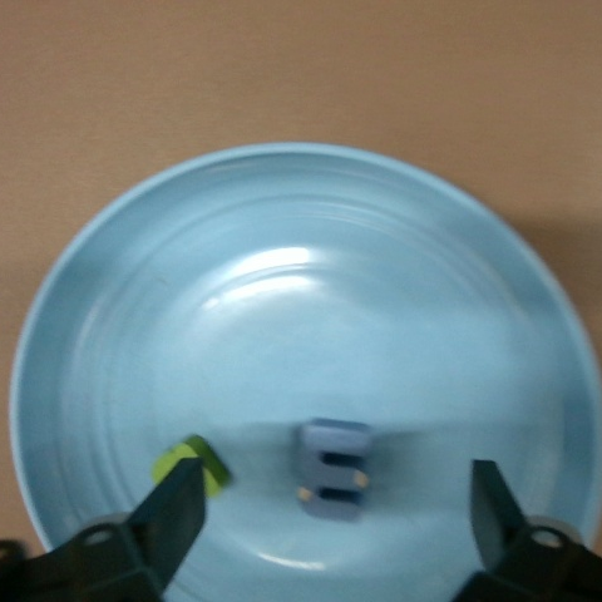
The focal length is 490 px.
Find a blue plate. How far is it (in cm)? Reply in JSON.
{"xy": [272, 287], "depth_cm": 17.5}
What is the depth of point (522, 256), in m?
0.144
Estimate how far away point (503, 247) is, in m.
0.147
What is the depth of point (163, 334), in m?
0.181
